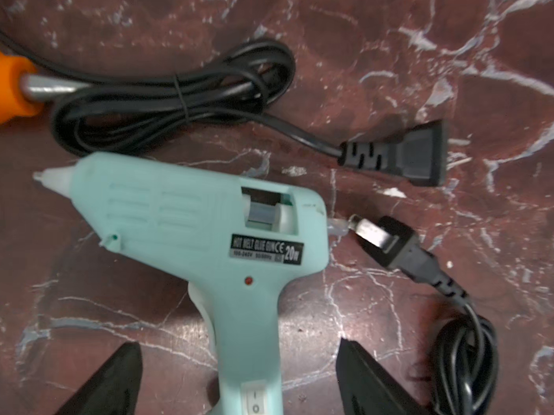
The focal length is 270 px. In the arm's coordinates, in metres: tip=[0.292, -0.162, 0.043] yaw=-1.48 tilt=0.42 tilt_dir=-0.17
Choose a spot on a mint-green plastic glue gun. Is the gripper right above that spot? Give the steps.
Mint-green plastic glue gun: pixel (189, 229)
Where the gripper would land: (236, 338)
Error right in the image ≈ -0.017 m
Error up in the image ≈ 0.041 m
Image right, in the arm's axes = (cos(yaw), sin(yaw)) = (cos(-1.48), sin(-1.48)) = (0.091, -0.996)
Image up, in the arm's axes = (-sin(yaw), cos(yaw)) = (0.996, 0.091)
Move = error right * image right + error up * image up = -0.017 * (0.091, -0.996) + 0.041 * (0.996, 0.091) = (0.039, 0.021) m
Goal = tip + move = (0.292, -0.162) + (0.039, 0.021) = (0.331, -0.141) m
Distance to move = sqrt(0.039^2 + 0.021^2) = 0.044 m
Lined up (within 0.02 m)? 0.044 >= 0.02, so no
